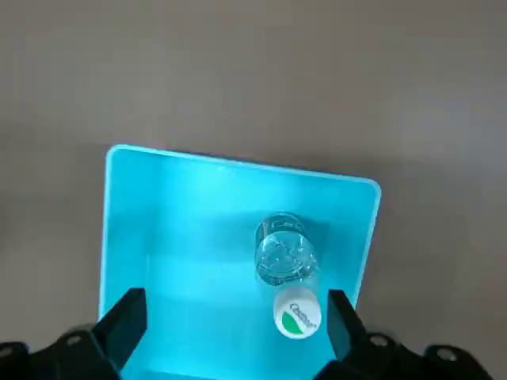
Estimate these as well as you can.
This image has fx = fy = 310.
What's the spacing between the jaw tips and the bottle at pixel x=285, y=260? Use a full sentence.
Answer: From the end effector fingertips to the bottle at pixel x=285, y=260 it is 4.9 inches.
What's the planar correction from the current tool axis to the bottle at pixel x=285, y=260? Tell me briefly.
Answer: Shift 1.3 inches to the right and 0.9 inches down.
